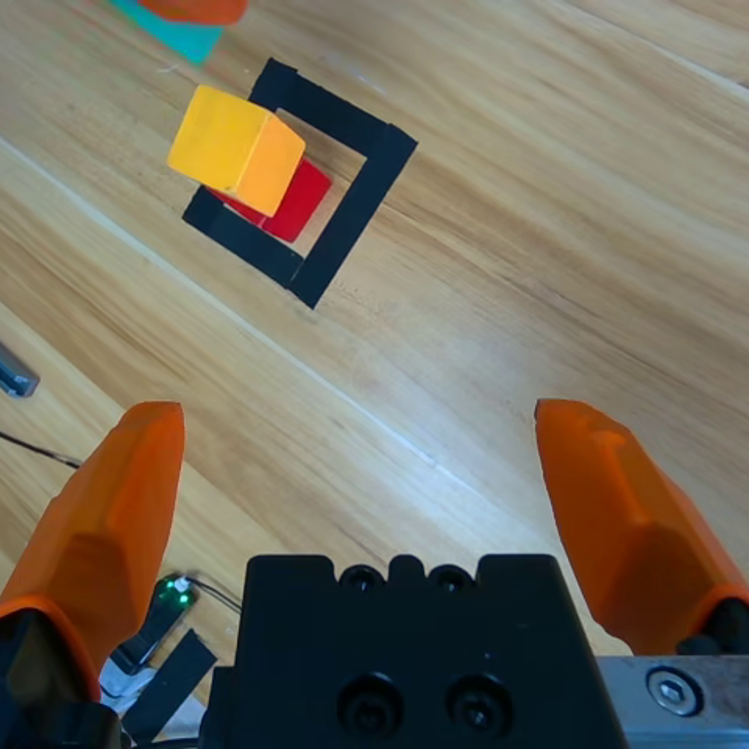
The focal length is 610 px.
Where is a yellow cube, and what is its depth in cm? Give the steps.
Pixel: (234, 147)
Edge pixels: (183, 122), (292, 175)
Apparent size = √((292 - 183)² + (175 - 122)²) = 121 px
Real size ≈ 5.3 cm
Distance from the camera = focal length × real size / apparent size = 610 × 5.3 / 121 = 26.7 cm
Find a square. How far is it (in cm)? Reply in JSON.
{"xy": [379, 141], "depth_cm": 32.0}
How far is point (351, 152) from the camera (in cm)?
32.6
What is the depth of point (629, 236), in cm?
28.1
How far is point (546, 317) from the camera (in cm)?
29.5
